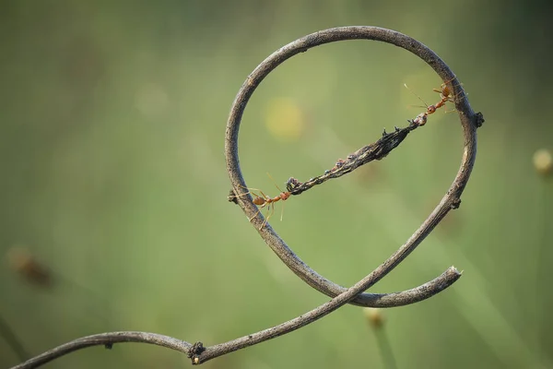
Q1. What's the depth of the ant seen at (265, 201) in this frame, in centimetres? A rough figure will do.
A1. Around 20 cm.

Q2. Which is nearer to the camera, would you say: pixel (389, 300) or pixel (486, 316)?
A2. Pixel (389, 300).

Q3. what is distance of the curved branch loop to the camera
Answer in centimetres. A rough figure will do.
A3. Around 17 cm.

Q4. Measure the curved branch loop seen at (435, 214) to the ant seen at (265, 201), straight line. Answer in centimetres. A rough figure will do.
A4. Around 4 cm.

Q5. How far is pixel (389, 300) away from pixel (486, 316), in centimetres? A rough figure will do.
A5. Around 14 cm.

